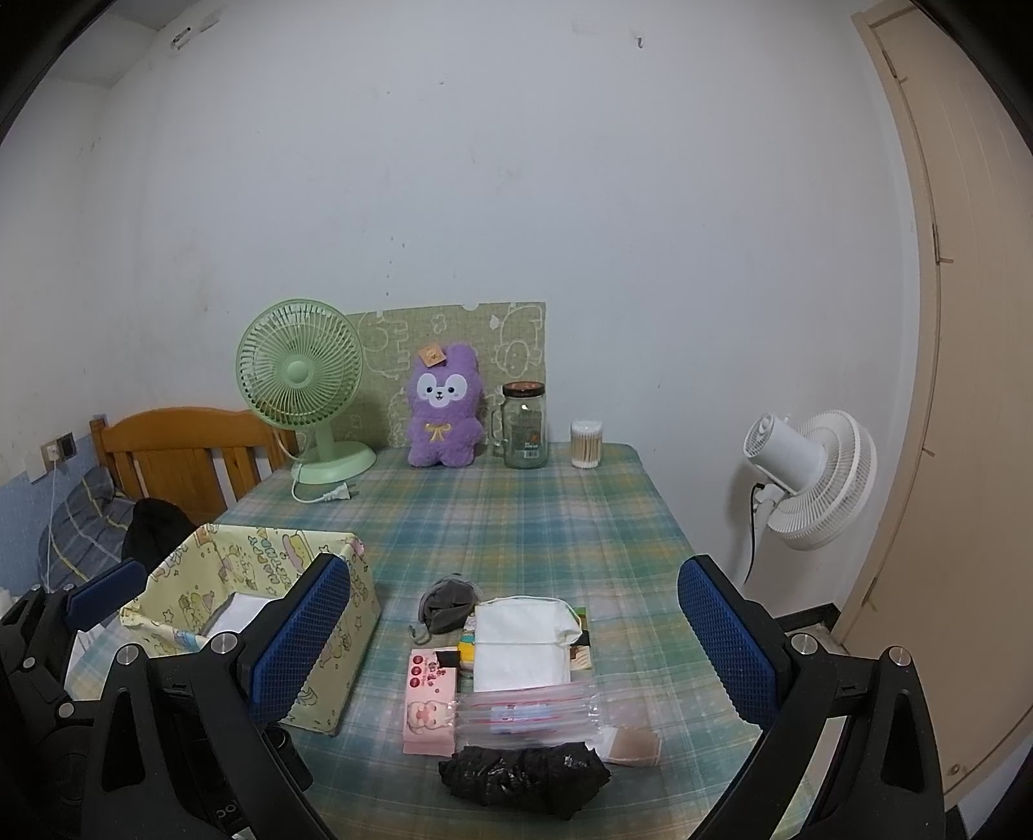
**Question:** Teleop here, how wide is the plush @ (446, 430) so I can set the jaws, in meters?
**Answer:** about 0.123 m

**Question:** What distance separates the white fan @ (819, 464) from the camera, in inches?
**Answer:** about 23.0 in

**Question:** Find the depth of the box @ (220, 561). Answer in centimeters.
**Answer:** about 33.3 cm

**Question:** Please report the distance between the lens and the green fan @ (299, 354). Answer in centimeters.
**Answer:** about 54.6 cm

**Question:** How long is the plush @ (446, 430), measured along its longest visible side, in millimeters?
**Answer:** about 218 mm

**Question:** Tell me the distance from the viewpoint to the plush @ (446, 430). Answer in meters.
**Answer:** about 0.687 m

